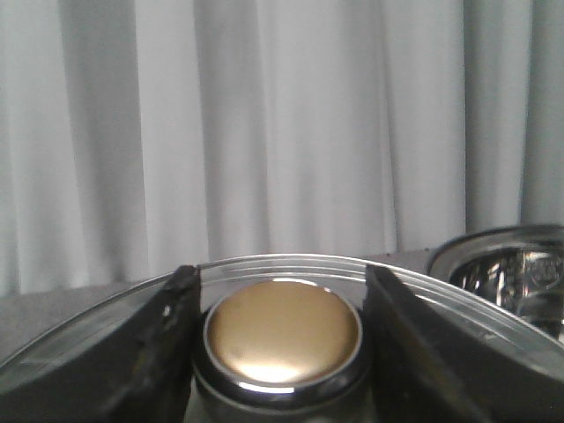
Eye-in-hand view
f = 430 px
* **the surface at <319, 181> → the surface at <164, 296> length:** 58 centimetres
* **the surface at <270, 47> observed depth:** 62 centimetres
* **more distant of the surface at <319, 181> / the surface at <218, 394>:** The surface at <319, 181>
* **distance from the surface at <315, 318> to the surface at <403, 389>:** 4 centimetres
